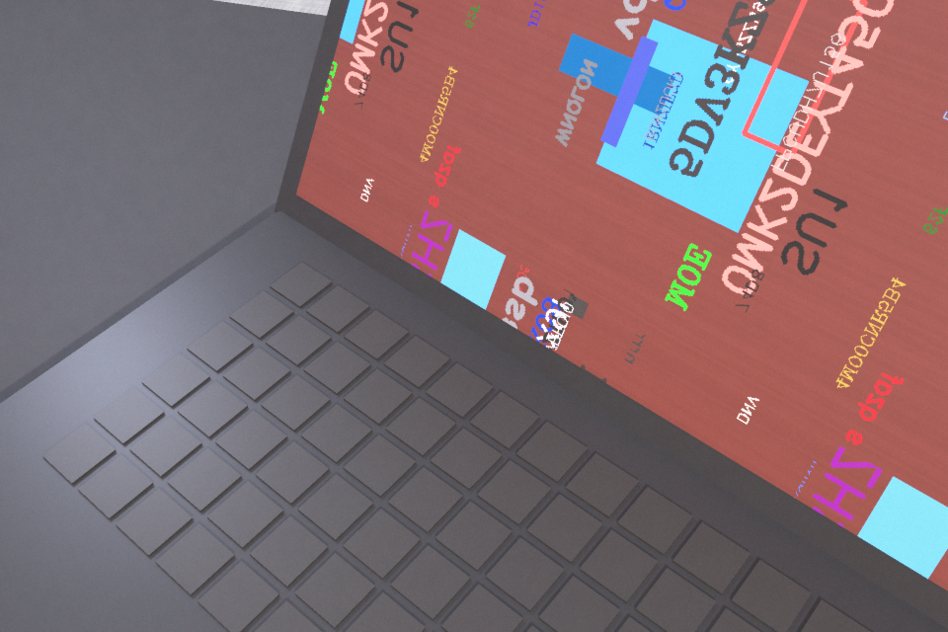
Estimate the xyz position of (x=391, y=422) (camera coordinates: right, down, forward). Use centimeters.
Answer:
(-2.7, 3.4, 31.1)

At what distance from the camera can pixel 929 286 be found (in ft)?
0.828

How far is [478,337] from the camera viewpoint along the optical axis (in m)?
0.335

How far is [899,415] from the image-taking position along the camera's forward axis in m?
0.261

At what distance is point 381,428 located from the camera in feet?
1.015

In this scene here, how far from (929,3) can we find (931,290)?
7.3 cm

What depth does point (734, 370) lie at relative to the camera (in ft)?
0.936

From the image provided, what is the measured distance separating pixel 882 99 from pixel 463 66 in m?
0.133

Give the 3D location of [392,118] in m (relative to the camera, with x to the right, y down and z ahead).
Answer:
(-0.029, -0.070, 0.342)

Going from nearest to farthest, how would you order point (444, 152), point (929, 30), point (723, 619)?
point (929, 30) < point (723, 619) < point (444, 152)

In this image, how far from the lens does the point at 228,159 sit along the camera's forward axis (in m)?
0.420

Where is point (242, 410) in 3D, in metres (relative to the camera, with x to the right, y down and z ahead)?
(-0.075, 0.031, 0.314)

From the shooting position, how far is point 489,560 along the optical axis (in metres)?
0.278

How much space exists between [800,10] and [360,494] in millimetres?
185

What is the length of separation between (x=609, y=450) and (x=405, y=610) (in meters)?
0.081

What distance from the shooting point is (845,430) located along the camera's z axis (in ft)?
0.885

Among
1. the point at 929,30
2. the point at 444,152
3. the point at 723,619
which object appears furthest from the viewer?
the point at 444,152

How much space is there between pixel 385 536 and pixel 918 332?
15.8 centimetres

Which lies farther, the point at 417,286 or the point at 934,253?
the point at 417,286

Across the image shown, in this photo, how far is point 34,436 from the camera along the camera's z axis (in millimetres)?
309

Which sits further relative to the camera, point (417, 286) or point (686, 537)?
point (417, 286)

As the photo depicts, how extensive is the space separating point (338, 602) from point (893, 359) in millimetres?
165

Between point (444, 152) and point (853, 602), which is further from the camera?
point (444, 152)
